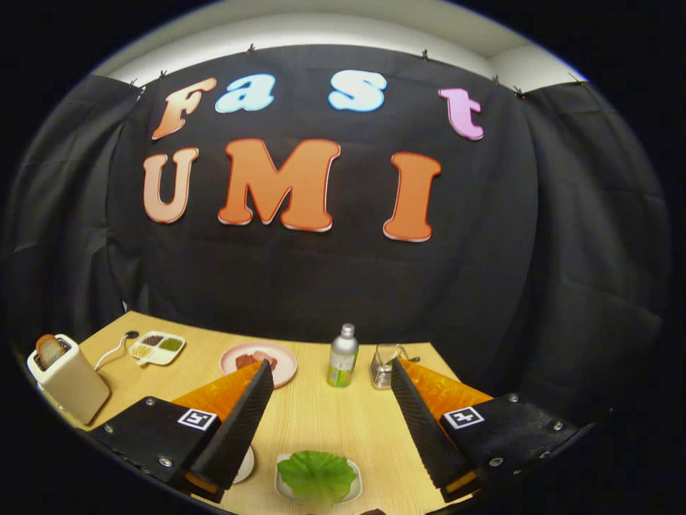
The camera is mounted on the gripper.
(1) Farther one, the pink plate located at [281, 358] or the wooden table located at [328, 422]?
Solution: The pink plate, by depth.
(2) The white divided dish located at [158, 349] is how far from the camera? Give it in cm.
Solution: It's 45.1 centimeters away.
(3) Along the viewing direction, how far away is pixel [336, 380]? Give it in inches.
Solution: It's roughly 18.2 inches from the lens.
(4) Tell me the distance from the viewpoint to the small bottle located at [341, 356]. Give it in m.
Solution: That's 0.448 meters.
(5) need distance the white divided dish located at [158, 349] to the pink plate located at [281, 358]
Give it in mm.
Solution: Just about 368 millimeters.
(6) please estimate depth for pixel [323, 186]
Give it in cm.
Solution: Roughly 66.0 centimeters from the viewpoint.
